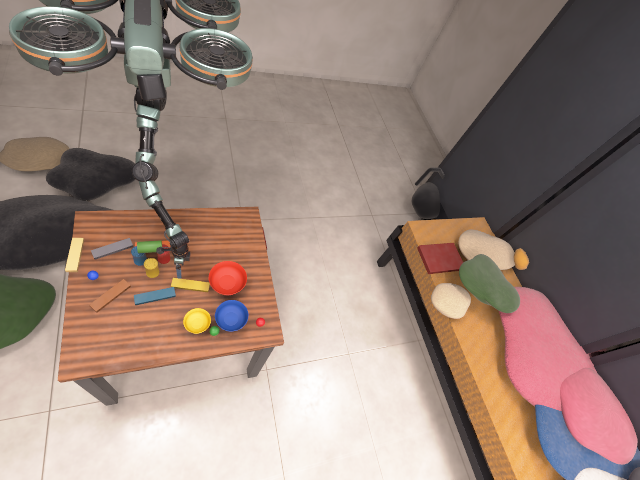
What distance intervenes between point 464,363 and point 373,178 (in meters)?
2.041

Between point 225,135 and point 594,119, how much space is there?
2.819 metres

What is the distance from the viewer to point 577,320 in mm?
2249

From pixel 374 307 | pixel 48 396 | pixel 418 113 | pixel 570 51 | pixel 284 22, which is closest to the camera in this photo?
pixel 48 396

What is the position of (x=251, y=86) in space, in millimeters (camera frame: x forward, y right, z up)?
(3891, -737, 1652)

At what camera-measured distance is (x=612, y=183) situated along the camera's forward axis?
2.022 meters

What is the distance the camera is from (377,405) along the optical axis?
8.104ft

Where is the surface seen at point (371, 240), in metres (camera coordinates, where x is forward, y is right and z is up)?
(3.223, 0.459, -0.004)

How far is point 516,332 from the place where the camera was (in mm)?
2205

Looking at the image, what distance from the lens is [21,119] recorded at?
2884 millimetres

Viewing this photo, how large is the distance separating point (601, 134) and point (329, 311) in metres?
2.029

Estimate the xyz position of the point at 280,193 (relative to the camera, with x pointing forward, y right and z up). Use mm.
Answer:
(3219, -352, 414)

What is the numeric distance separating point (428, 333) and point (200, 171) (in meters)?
2.240

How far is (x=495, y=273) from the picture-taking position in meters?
2.333

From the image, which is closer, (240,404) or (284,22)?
(240,404)

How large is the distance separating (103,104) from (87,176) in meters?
1.000

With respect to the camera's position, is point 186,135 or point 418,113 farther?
point 418,113

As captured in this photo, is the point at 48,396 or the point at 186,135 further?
the point at 186,135

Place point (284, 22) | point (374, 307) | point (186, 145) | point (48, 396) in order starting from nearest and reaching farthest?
point (48, 396), point (374, 307), point (186, 145), point (284, 22)

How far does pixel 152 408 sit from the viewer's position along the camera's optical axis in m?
2.103

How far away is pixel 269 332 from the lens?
1713mm

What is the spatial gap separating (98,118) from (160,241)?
2136 millimetres

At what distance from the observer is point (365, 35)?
3.988 m
